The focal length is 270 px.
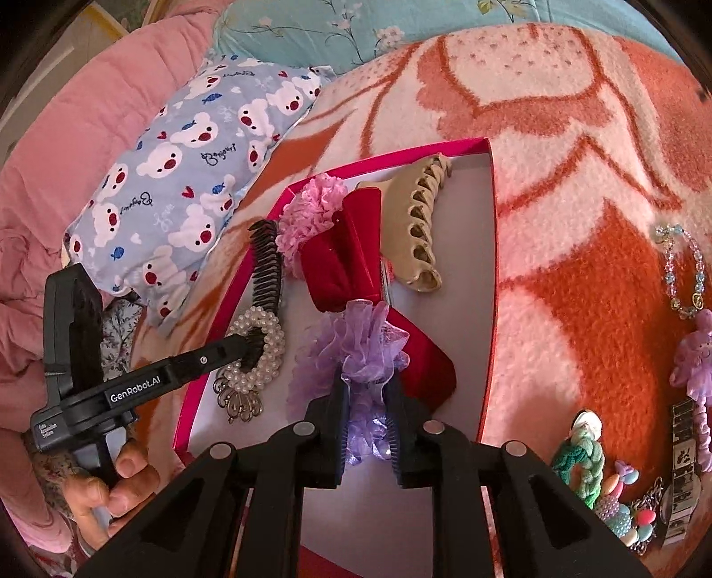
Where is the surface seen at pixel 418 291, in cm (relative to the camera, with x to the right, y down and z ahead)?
(3.2, -0.8, 15.1)

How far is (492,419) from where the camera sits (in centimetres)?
11.4

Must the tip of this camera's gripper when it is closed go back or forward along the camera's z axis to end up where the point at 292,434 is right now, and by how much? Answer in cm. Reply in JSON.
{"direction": "back", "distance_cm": 5.4}

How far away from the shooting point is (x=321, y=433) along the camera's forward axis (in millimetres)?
79

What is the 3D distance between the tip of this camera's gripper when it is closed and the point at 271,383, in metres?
0.085

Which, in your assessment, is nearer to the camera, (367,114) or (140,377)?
(140,377)

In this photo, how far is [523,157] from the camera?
16.9cm

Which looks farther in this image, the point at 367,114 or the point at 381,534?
the point at 367,114

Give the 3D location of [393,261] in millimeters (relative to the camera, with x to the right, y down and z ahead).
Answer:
(18, -25, 152)

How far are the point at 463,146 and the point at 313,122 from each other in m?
0.317

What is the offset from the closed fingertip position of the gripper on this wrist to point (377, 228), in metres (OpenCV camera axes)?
(0.008, -0.078, 0.016)

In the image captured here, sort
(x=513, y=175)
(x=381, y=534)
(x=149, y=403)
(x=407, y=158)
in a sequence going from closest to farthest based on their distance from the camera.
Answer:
(x=381, y=534) < (x=513, y=175) < (x=407, y=158) < (x=149, y=403)

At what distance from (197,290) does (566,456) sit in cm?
42.3

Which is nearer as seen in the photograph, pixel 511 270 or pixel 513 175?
pixel 511 270

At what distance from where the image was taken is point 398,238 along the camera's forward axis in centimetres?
15.6

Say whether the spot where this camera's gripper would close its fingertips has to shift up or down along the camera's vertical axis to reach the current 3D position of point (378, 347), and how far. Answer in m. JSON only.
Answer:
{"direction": "up", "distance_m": 0.019}

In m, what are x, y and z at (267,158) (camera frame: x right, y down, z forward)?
(-0.164, -0.258, 0.411)

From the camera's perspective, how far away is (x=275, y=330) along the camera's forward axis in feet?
0.623

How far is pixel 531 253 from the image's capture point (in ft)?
0.456

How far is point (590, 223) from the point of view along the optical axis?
12.5 centimetres

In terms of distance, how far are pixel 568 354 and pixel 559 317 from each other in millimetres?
20

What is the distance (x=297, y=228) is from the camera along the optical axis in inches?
7.58

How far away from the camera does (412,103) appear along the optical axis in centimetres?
26.0

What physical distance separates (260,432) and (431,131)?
307mm

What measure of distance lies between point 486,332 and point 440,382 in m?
0.035

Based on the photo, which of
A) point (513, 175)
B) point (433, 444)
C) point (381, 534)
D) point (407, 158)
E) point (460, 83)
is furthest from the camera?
point (460, 83)

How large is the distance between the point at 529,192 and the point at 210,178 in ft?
1.290
